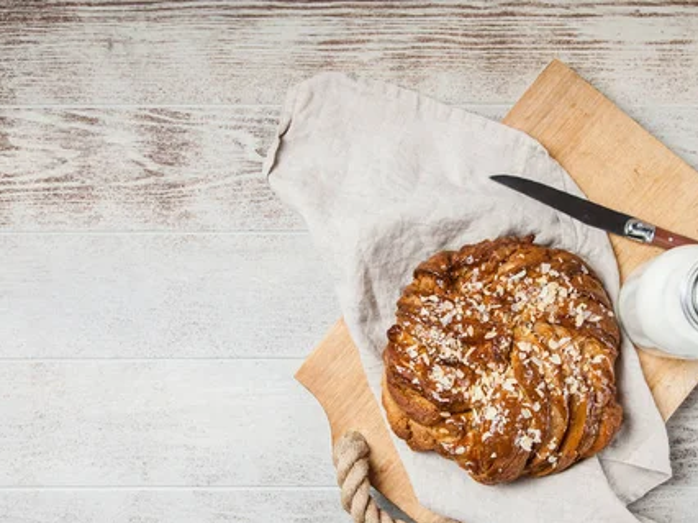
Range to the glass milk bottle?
approximately 83.9cm
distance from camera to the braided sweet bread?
approximately 86.4cm
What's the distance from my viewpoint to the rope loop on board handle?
approximately 90.3cm
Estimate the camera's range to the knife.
approximately 90.9cm
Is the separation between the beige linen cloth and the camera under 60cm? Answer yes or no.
no
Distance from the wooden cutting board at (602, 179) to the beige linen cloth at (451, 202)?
approximately 12.5cm
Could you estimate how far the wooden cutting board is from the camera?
approximately 93.6cm
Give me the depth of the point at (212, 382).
approximately 99.4cm
